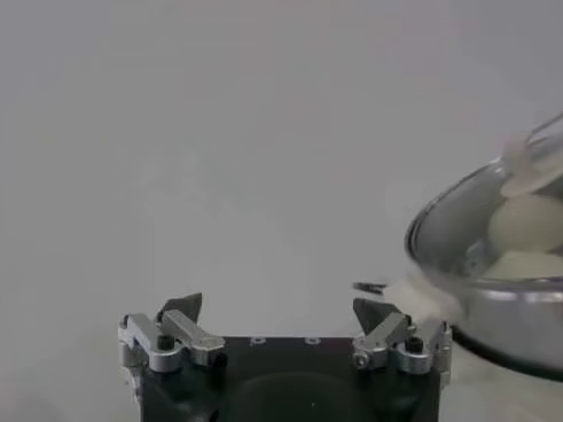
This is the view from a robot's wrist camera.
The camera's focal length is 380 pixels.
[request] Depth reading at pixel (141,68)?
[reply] roughly 576 mm
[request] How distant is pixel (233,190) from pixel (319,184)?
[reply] roughly 140 mm
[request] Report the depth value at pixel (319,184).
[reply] roughly 613 mm
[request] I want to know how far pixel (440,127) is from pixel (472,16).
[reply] roughly 165 mm
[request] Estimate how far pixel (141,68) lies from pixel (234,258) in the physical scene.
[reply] roughly 338 mm
